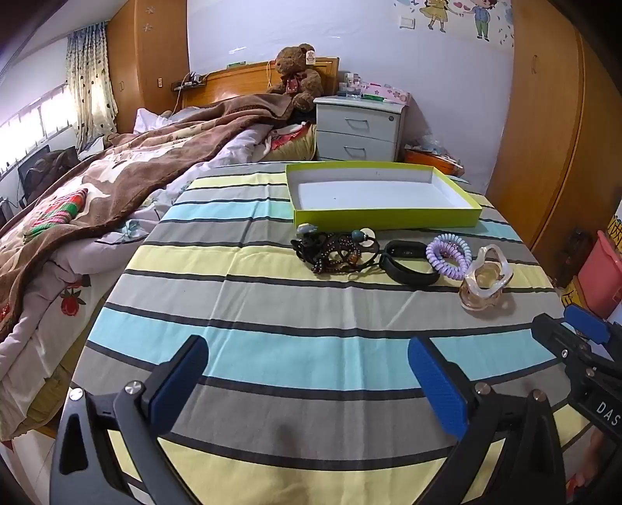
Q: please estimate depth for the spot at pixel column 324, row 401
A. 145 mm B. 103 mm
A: A
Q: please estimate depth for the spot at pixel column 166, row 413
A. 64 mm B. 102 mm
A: A
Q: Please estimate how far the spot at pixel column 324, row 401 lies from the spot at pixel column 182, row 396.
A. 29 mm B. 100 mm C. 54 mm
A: B
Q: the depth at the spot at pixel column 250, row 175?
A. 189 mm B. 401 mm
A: B
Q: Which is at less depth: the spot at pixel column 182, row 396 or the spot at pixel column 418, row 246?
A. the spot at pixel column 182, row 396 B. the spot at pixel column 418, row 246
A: A
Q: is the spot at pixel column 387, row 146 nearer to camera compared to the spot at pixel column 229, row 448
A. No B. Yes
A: A
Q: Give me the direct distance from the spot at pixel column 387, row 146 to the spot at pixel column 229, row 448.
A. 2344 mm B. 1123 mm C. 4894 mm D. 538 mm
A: B
